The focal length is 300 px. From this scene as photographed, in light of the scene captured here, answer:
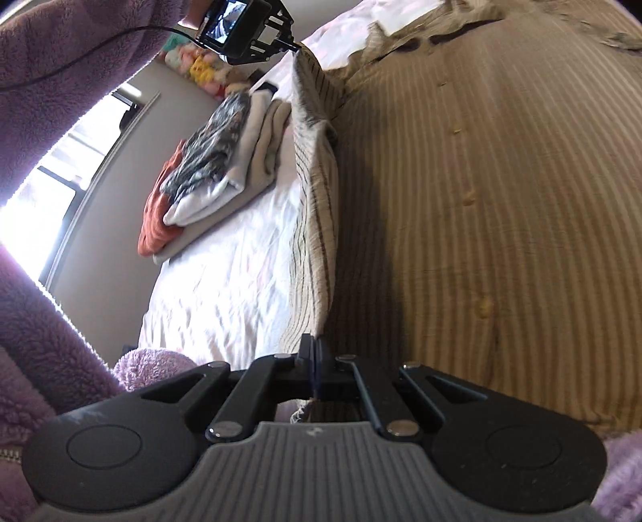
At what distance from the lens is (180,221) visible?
25.86 inches

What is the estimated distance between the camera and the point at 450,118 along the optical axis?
0.945 feet

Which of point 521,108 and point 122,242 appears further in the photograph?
point 122,242

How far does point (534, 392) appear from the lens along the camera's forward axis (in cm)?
14.8

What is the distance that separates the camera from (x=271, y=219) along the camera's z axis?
48.5cm

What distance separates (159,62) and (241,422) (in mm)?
2466

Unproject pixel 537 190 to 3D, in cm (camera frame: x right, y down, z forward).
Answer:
(18.5, -6.5, 19.3)

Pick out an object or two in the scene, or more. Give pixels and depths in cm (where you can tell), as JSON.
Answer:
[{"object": "white bed sheet", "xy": [232, 289], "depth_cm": 49.0}, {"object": "bright window", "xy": [36, 200]}]

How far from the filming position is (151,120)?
1.616 m

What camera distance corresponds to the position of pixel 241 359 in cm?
39.8

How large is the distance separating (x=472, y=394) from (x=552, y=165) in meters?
0.235

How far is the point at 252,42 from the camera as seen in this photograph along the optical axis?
1.097 ft

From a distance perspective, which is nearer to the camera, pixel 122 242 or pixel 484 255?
pixel 484 255

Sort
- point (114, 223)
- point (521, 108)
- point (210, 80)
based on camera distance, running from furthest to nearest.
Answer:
point (210, 80), point (114, 223), point (521, 108)

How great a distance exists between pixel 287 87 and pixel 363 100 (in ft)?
1.435

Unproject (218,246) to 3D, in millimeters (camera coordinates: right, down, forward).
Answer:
(-207, -46, 610)

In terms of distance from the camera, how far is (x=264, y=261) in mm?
452

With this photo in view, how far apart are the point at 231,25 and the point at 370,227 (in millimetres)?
339
